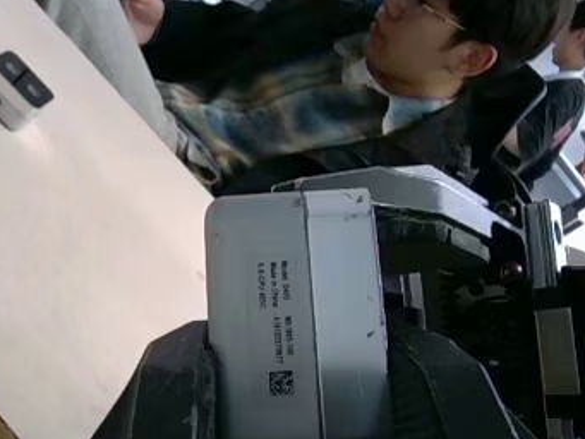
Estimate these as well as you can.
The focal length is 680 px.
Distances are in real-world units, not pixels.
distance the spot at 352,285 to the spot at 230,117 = 901 mm.
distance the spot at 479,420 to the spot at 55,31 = 619 mm.
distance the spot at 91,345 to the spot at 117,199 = 158 mm.
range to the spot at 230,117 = 972 mm.
